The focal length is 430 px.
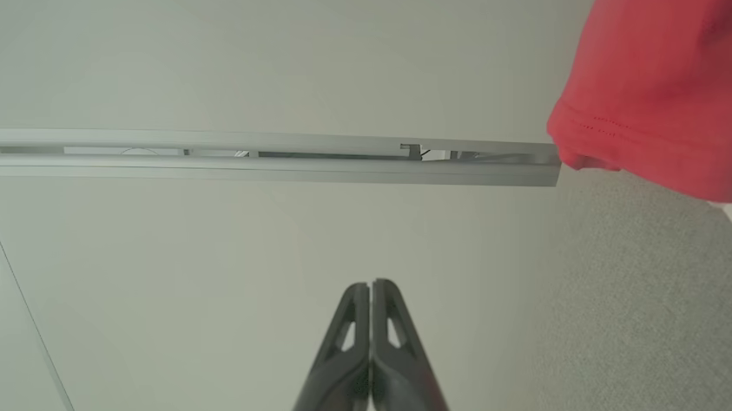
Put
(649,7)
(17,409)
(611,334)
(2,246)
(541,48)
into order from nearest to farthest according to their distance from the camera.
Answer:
(649,7)
(611,334)
(541,48)
(2,246)
(17,409)

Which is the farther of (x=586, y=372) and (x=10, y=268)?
(x=10, y=268)

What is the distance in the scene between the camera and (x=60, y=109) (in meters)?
0.76

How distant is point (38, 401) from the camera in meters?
1.06

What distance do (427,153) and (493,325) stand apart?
363mm

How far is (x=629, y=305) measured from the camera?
0.833ft

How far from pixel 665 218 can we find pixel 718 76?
114mm

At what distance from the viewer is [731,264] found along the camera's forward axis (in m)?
0.18

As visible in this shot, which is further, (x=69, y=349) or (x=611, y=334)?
(x=69, y=349)

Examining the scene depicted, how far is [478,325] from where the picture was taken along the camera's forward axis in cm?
82.0

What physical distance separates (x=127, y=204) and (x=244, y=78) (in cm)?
34.3

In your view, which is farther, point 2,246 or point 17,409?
point 17,409

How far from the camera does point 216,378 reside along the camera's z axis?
37.82 inches

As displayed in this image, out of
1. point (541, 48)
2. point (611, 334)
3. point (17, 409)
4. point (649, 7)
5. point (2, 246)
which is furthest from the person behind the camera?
point (17, 409)

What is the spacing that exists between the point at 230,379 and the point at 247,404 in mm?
82

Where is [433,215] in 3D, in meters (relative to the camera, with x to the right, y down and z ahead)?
(0.118, 0.018, 0.754)

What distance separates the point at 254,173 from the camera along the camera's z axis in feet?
2.54

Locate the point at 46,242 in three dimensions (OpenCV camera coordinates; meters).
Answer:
(-0.656, 0.075, 0.867)

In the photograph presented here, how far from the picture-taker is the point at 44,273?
0.90m

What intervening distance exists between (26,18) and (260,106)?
15.16 inches

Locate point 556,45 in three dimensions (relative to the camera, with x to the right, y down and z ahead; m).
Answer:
(0.273, -0.230, 0.641)

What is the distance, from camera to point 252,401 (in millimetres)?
976

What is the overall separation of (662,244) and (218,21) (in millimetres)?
665
